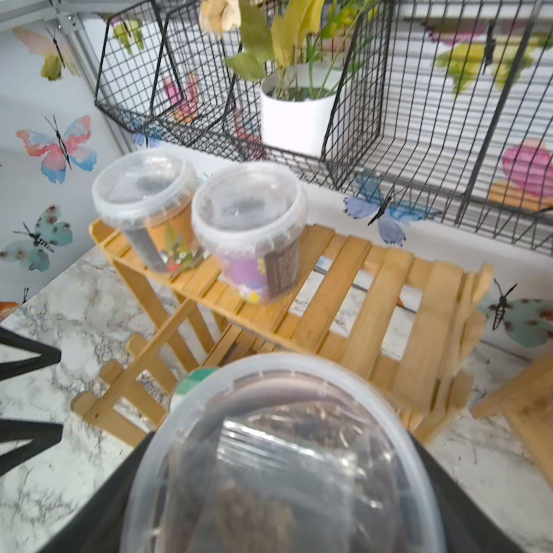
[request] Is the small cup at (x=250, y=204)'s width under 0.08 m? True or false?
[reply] True
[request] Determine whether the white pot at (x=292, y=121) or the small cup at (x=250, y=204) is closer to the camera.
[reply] small cup
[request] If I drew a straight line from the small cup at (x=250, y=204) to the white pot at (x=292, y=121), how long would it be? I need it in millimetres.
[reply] 135
